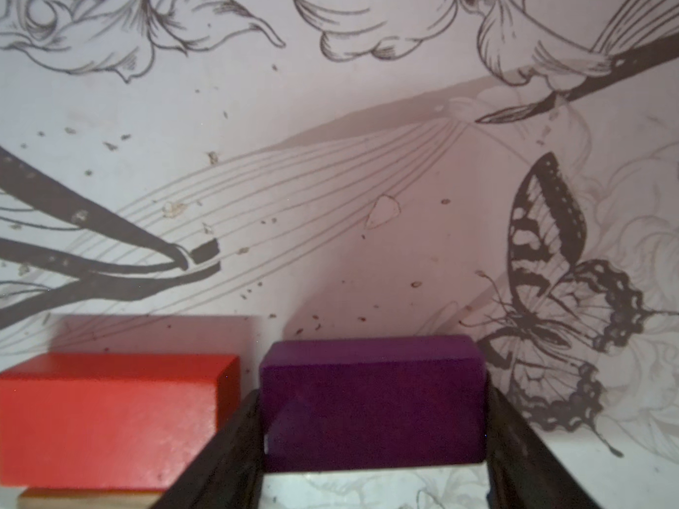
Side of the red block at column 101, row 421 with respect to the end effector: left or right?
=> Left for the red block at column 101, row 421.
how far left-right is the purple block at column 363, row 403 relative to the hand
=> 0.3cm to the left, more or less.
